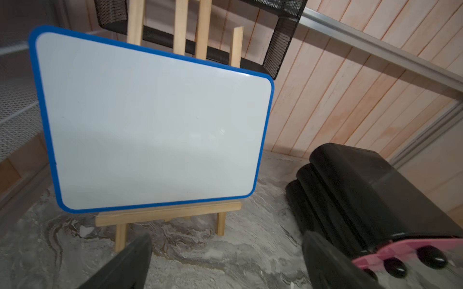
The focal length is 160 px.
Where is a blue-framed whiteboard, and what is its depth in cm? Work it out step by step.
Pixel: (150, 120)
Edges: (124, 209), (154, 49)
Apparent size = √((154 - 124)² + (209 - 49)²) = 163 px
Physical size ≈ 19.2 cm
Depth = focal length · physical size / apparent size = 160 · 19.2 / 163 = 18.8 cm
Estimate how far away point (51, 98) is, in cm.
15.9
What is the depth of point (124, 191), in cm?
21.1
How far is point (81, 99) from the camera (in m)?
0.168
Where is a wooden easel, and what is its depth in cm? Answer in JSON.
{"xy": [167, 215], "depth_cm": 24.6}
